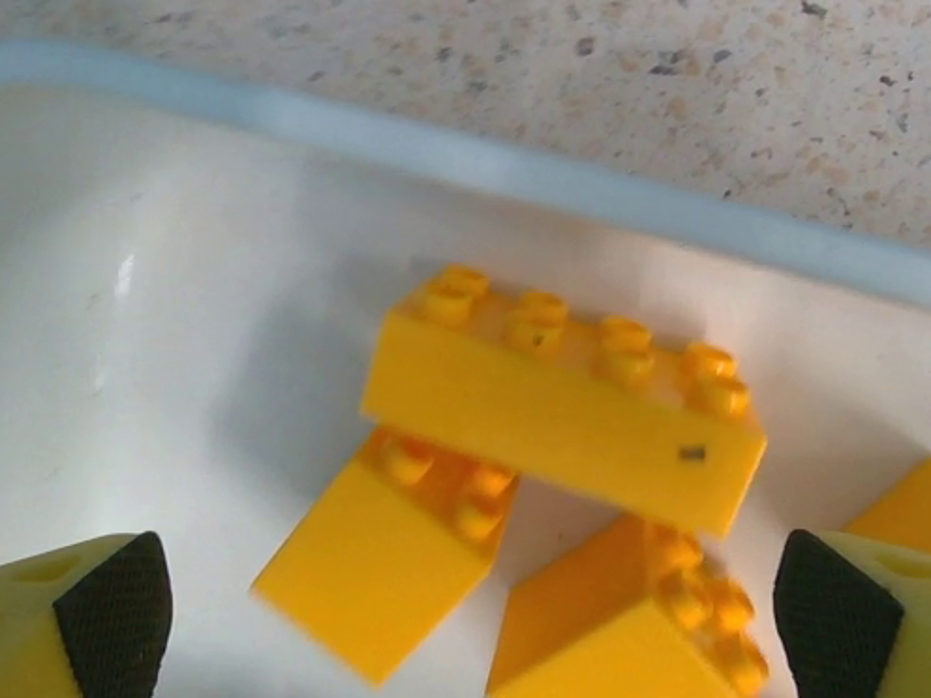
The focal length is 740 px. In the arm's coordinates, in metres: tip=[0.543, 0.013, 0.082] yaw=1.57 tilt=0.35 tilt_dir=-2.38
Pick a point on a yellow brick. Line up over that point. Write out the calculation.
Yellow brick: pixel (620, 419)
Spot straight below the gripper: (516, 471)
Offset right in the picture: about 0.016 m
Offset up in the picture: about 0.010 m
Picture right, in the arm's axes = (cos(yaw), sin(yaw)) = (cos(1.57), sin(1.57)) = (0.001, 1.000)
Picture up, in the arm's axes = (-sin(yaw), cos(yaw)) = (-1.000, 0.001)
Move = offset right * picture right + offset up * picture up = 0.016 * (0.001, 1.000) + 0.010 * (-1.000, 0.001) = (-0.010, 0.016) m
Goal = tip + move = (0.543, 0.013) + (-0.010, 0.016) = (0.533, 0.029) m
Length of the move = sqrt((-0.010)^2 + 0.016^2) = 0.019 m
Lined up already (within 0.02 m)? 0.019 < 0.02, so yes
